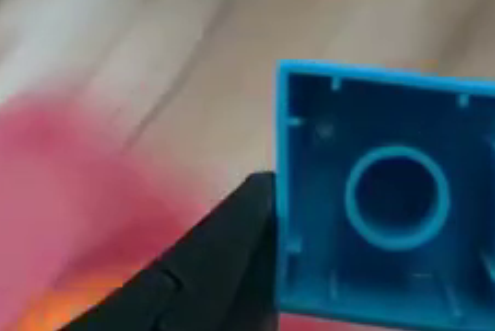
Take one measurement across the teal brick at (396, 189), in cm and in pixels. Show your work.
Physical size ≈ 3.0 cm
Endpoints: (390, 324), (403, 72)
Size in the image = √((403 - 390)² + (324 - 72)²) = 252 px
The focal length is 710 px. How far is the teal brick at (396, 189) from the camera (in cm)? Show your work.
Distance = focal length · physical size / size in the image = 710 · 3.0 / 252 = 8.5 cm
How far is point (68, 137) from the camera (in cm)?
21.2
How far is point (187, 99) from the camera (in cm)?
28.5
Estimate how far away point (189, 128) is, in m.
0.275
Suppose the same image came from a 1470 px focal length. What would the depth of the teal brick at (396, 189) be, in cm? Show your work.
Distance = focal length · physical size / size in the image = 1470 · 3.0 / 252 = 17.5 cm
